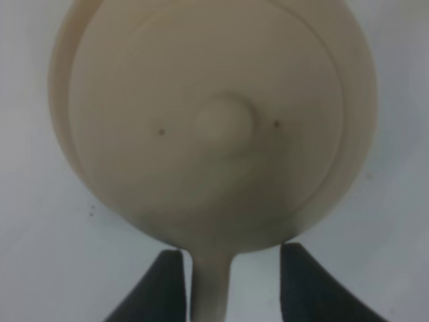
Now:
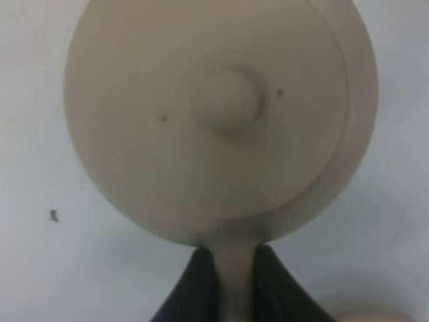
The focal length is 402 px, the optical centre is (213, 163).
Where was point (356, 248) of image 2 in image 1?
out of view
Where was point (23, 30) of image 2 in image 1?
out of view
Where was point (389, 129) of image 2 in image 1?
out of view
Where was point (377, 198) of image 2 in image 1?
out of view
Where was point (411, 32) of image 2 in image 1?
out of view
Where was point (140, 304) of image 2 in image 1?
out of view
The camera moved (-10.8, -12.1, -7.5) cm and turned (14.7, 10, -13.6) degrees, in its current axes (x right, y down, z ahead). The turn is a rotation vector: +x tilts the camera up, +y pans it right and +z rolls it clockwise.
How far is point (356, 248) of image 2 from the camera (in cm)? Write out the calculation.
Match in image 1: out of view, so can't triangulate
Depth by eye ≈ 23.2 cm
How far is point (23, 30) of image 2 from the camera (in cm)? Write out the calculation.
Match in image 1: out of view, so can't triangulate
Depth by eye ≈ 19.9 cm
